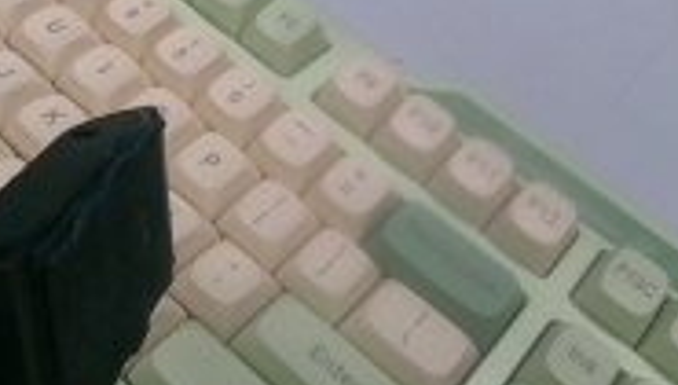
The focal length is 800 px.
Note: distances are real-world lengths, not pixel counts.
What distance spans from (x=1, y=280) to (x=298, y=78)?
156 mm

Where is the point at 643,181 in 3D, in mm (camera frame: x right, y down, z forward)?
(104, -4, 268)

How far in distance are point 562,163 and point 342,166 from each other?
65 millimetres

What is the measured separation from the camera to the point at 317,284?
177mm

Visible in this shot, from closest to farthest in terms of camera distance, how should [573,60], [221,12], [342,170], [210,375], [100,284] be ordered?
1. [100,284]
2. [210,375]
3. [342,170]
4. [221,12]
5. [573,60]

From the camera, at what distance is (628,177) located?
267 millimetres

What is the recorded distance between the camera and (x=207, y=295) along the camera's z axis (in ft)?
0.557

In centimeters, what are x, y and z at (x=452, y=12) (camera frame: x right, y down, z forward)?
(4.4, -6.9, 30.0)

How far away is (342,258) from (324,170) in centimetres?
2.6

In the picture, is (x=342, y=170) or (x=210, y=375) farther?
(x=342, y=170)

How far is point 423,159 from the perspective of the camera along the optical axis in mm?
200

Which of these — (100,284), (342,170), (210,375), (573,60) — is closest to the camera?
(100,284)

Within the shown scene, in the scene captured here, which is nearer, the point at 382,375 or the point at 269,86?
the point at 382,375

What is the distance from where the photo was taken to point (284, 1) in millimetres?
220

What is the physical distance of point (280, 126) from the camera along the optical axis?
19.6 centimetres

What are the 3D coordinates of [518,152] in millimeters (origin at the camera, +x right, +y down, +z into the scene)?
(49, -11, 215)

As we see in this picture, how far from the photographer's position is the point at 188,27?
0.210 m

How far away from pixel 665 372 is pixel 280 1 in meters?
0.136

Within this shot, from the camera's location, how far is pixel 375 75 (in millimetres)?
210

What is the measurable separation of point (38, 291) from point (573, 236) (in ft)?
0.507

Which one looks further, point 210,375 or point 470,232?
point 470,232

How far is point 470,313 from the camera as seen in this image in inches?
6.99

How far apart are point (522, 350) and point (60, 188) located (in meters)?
0.129
